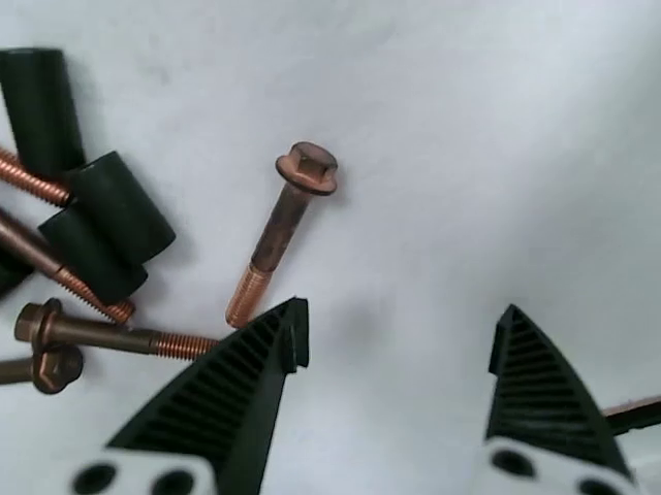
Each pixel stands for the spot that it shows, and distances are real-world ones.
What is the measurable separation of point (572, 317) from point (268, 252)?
0.408 ft

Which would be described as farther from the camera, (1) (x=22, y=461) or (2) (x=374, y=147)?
(1) (x=22, y=461)

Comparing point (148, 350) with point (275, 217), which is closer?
point (275, 217)

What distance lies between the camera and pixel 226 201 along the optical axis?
166mm

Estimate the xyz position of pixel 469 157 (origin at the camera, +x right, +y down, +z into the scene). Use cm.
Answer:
(4.8, -3.1, 16.1)

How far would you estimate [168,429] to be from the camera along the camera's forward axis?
8.5cm

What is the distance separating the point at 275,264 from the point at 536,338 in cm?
8.9

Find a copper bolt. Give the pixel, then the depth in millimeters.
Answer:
(281, 232), 157 millimeters

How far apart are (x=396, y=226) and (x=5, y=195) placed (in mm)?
137

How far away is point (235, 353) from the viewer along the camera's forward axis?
0.11 metres

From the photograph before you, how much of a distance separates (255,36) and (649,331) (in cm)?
18.8

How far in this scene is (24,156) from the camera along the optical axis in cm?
14.1

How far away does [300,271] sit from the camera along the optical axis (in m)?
0.18

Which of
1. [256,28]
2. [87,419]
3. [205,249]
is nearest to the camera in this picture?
[256,28]

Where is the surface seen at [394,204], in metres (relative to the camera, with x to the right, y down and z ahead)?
(0.023, -0.015, 0.167)

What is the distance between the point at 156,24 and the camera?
0.470 feet

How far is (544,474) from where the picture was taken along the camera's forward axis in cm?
6.9

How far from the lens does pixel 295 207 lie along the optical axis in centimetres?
15.3
